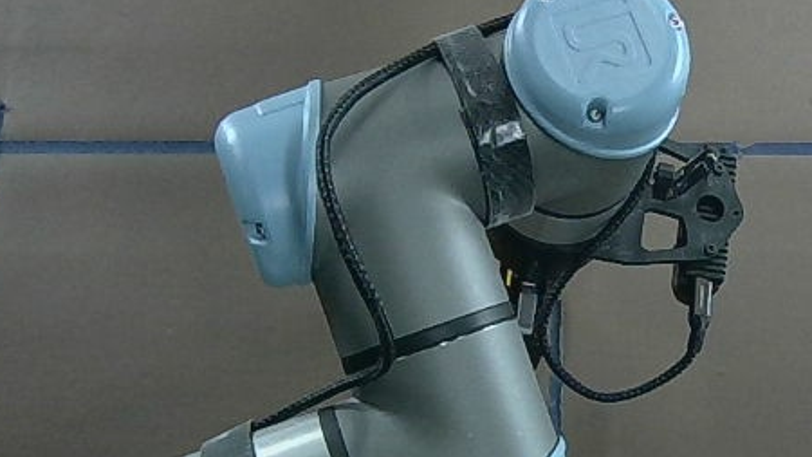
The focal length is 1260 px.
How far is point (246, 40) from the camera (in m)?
0.93
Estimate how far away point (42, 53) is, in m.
0.93
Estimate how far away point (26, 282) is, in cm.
85.7
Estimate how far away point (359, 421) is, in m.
0.50
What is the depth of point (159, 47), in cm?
92.8
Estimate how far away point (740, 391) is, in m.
0.83
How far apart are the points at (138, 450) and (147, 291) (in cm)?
11.0
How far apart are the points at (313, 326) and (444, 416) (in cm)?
38.1
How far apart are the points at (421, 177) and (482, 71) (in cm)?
5.1
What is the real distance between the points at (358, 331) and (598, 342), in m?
0.36
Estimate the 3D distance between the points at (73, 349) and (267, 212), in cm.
42.3
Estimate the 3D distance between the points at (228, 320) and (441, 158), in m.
0.40
